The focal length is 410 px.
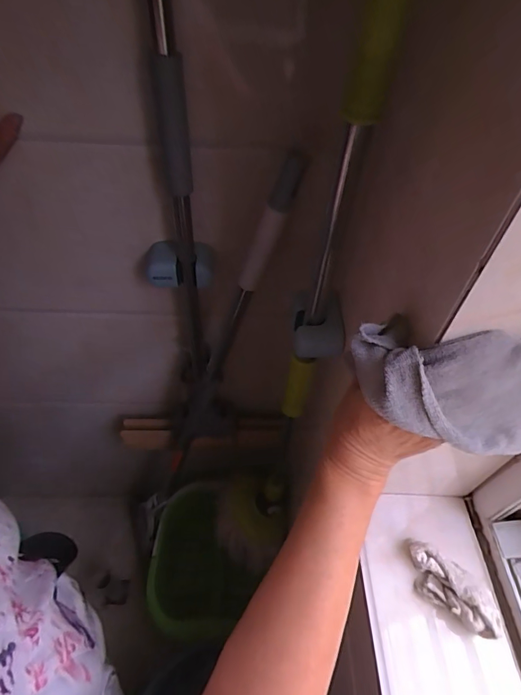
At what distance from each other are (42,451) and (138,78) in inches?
43.90

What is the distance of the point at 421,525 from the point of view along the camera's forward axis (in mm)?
441

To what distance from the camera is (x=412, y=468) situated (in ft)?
1.507

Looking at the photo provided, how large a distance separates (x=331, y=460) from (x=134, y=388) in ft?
2.336

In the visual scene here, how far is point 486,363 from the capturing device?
250 millimetres

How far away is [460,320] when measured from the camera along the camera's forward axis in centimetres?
24.7

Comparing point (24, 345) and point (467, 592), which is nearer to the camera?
point (467, 592)

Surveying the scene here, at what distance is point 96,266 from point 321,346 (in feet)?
1.294

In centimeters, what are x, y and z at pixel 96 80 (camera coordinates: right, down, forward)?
(-19.2, -31.4, 48.2)

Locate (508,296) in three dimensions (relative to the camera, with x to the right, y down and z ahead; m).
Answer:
(0.140, -0.029, 0.232)

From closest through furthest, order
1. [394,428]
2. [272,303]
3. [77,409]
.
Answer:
[394,428] < [272,303] < [77,409]

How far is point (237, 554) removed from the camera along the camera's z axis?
0.957m

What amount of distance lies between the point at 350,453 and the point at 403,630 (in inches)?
8.01

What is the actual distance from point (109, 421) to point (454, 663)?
0.888 m

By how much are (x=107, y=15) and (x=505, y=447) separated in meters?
0.539

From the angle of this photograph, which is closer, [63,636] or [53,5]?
[63,636]

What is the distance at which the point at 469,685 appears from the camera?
355 mm

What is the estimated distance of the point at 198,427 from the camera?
0.916 m

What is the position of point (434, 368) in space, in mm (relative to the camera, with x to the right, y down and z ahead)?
(108, 13, 256)

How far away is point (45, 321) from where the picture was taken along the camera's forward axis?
77.3cm

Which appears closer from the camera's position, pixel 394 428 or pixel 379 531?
pixel 394 428

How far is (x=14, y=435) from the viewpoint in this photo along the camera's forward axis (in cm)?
113.5

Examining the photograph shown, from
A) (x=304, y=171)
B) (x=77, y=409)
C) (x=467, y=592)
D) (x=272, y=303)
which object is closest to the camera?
(x=467, y=592)
